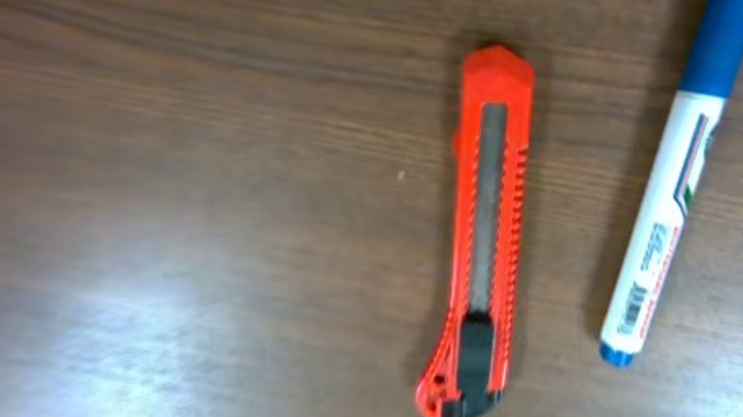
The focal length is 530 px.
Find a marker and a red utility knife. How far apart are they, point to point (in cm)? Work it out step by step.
Marker: pixel (706, 87), depth ≈ 16.5 cm
Red utility knife: pixel (462, 385), depth ≈ 21.6 cm
Offset across the image ≈ 12.6 cm
Depth offset = 21.6 - 16.5 = 5.1 cm
Straight-line distance = sqrt(offset across the image^2 + depth offset^2) = sqrt(12.6^2 + 5.1^2) = 13.6 cm
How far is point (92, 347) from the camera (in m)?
0.243
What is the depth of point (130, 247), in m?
0.222
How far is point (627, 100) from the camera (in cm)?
18.2
